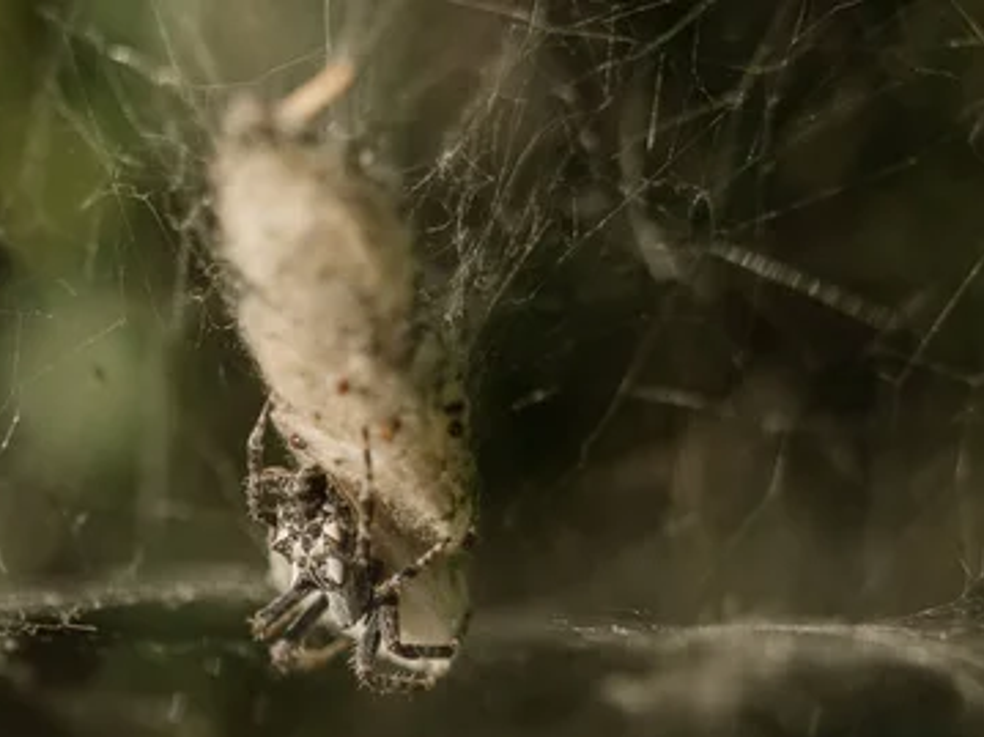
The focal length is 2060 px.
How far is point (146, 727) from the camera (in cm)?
15.7
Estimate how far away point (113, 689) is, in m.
0.156
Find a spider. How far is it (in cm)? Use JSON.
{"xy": [333, 573], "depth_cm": 13.0}
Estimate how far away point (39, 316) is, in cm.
13.9
